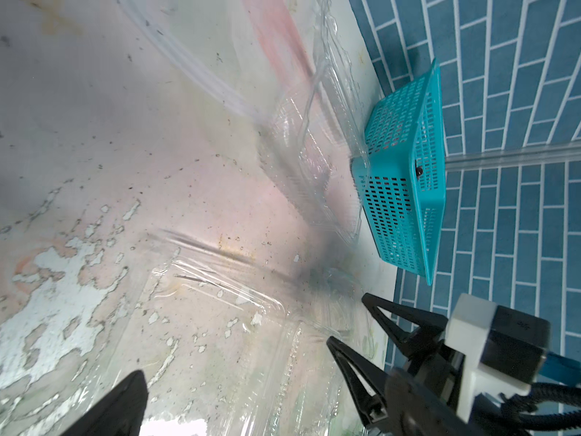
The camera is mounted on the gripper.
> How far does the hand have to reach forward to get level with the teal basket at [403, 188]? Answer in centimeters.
30.5 cm
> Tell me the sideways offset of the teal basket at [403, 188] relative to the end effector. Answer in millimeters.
213 mm right
